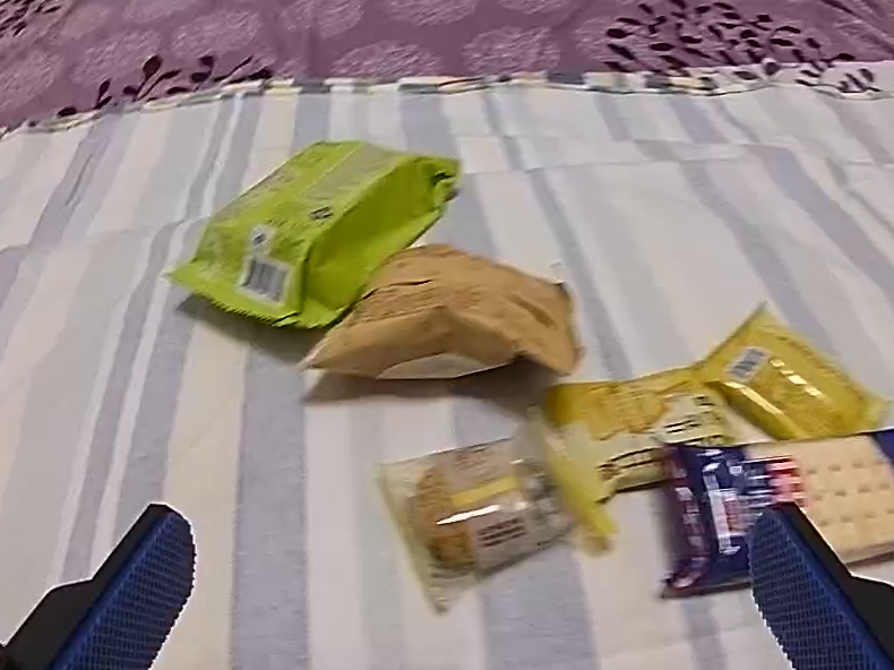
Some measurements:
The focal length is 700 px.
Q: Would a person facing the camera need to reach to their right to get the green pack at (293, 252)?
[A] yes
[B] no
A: [A]
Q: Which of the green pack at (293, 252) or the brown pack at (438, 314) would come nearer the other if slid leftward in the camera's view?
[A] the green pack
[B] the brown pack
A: [B]
